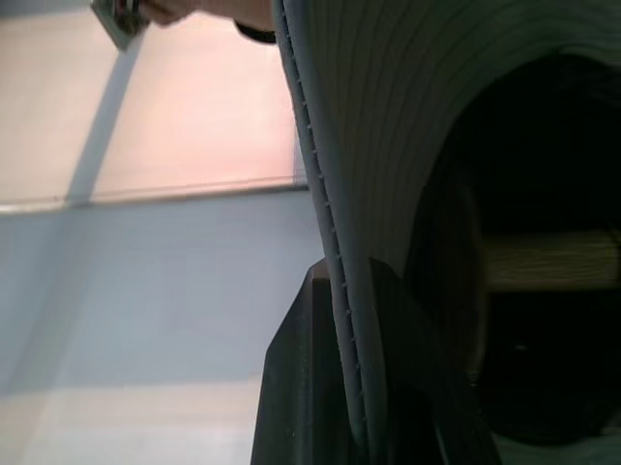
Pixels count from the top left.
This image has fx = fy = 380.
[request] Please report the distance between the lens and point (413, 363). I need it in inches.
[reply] 2 inches
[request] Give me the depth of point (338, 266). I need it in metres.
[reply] 0.06 metres
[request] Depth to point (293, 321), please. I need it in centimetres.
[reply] 6 centimetres
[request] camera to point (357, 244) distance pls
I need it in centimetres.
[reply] 6 centimetres
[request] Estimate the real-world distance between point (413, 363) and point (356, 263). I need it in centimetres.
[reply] 2 centimetres
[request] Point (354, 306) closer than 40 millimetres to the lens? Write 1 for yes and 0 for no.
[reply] 0
